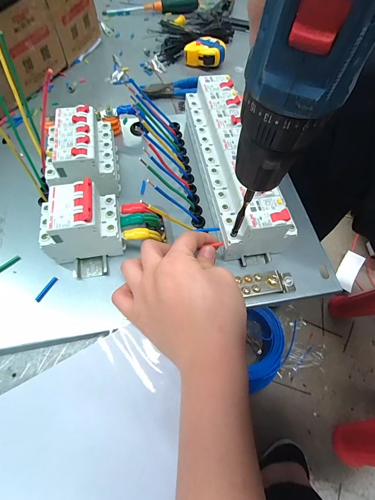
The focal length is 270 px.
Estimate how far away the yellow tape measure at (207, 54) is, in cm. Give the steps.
Edges: (183, 52), (225, 52)
Actual size ~ 8.1 cm
Size in the image = 225 - 183 = 42 px
Depth = focal length * actual size / size in the image = 270 * 8.1 / 42 = 52.1 cm
